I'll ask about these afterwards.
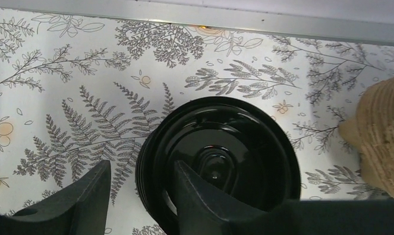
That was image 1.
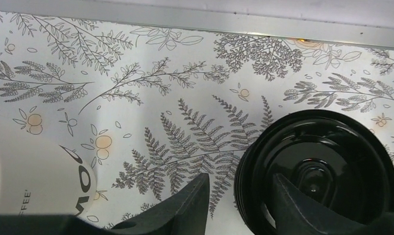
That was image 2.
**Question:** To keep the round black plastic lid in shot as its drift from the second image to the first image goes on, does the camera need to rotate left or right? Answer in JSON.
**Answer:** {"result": "left"}

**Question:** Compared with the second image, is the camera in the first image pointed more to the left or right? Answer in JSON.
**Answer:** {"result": "right"}

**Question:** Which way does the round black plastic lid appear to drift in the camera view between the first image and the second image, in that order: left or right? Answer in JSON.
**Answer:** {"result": "right"}

